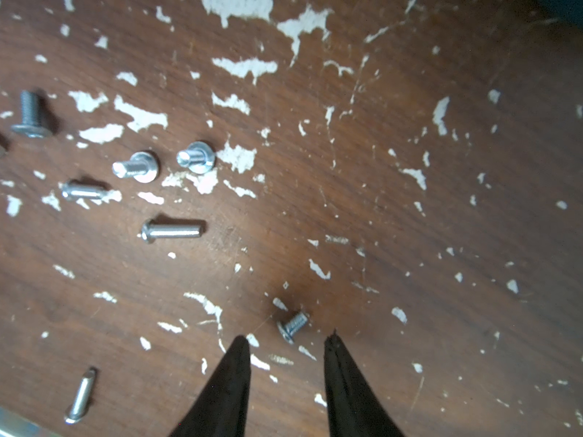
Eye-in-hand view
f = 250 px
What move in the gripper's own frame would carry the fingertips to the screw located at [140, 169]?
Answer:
It needs 2.2 inches to the left, 2.3 inches up and 1.2 inches forward.
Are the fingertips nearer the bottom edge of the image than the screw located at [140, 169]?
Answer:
Yes.
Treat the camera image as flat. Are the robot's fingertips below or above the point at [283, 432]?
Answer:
The robot's fingertips appear above the point at [283, 432] in the camera image.
